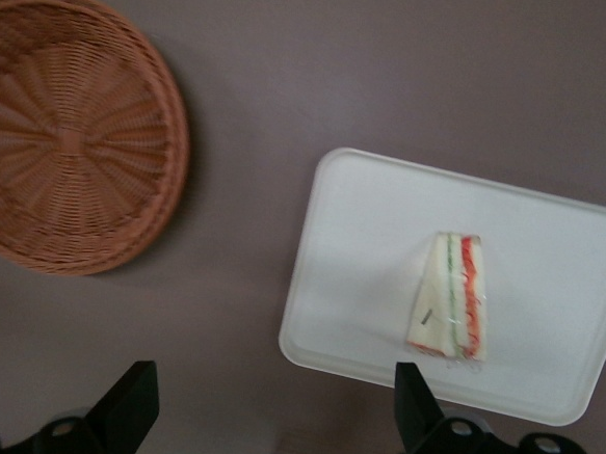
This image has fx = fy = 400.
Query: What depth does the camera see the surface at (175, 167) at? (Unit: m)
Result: The surface at (175, 167) sits about 0.419 meters away.
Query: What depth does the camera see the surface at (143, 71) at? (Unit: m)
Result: The surface at (143, 71) sits about 0.430 meters away.
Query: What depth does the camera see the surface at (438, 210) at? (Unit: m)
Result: The surface at (438, 210) sits about 0.457 meters away.
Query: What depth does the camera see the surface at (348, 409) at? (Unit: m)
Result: The surface at (348, 409) sits about 0.501 meters away.
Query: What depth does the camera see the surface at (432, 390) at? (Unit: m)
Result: The surface at (432, 390) sits about 0.487 meters away.
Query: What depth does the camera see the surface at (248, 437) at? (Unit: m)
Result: The surface at (248, 437) sits about 0.516 meters away.
